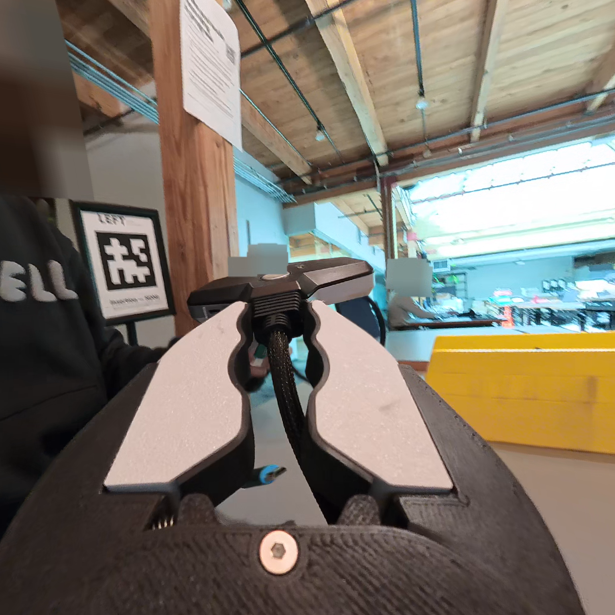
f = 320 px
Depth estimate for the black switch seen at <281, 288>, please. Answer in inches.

5.8in

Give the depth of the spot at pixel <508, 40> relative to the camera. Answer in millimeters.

3490mm

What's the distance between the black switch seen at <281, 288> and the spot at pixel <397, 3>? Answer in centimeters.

382.7cm

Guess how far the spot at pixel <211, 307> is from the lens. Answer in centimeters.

16.4cm

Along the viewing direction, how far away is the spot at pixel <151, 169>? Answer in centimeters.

356.6cm

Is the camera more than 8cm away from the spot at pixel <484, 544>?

no

